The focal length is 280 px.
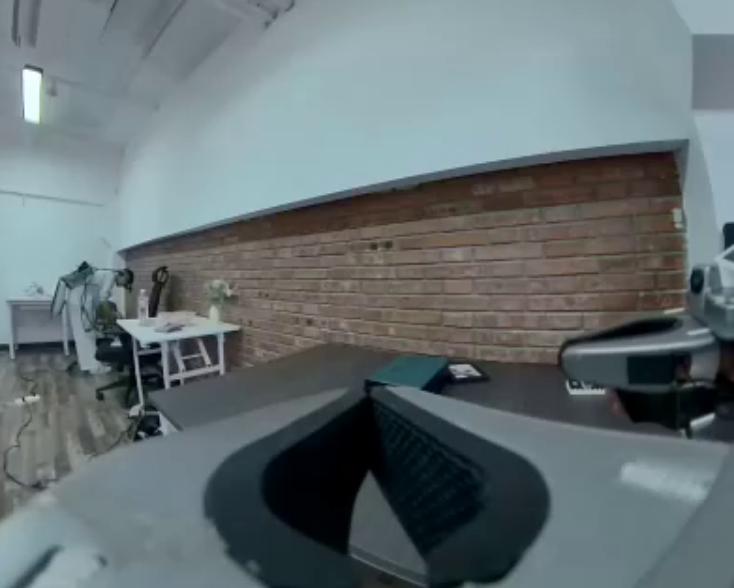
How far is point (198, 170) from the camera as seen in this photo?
5.639 feet

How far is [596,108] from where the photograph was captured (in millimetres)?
564

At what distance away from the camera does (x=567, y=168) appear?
743 millimetres

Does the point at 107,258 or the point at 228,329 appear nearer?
the point at 228,329

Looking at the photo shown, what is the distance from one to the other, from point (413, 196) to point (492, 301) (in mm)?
490

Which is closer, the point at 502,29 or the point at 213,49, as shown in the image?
the point at 502,29

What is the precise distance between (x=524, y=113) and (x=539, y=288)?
55.2 cm

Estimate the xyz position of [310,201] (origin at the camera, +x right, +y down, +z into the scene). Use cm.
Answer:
(-25.6, -41.3, 121.2)

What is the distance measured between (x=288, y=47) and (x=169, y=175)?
1598mm

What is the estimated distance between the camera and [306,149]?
1148 millimetres

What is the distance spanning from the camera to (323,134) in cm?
109.2

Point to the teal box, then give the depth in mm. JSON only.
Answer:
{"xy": [413, 371], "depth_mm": 751}

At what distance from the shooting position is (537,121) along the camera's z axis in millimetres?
664

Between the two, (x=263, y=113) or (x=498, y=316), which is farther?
(x=263, y=113)

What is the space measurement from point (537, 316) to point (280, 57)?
179.4cm

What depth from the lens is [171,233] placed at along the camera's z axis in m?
1.983

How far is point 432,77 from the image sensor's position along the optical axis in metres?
0.810

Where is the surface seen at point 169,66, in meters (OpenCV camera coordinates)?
(-1.917, -2.107, 1.808)
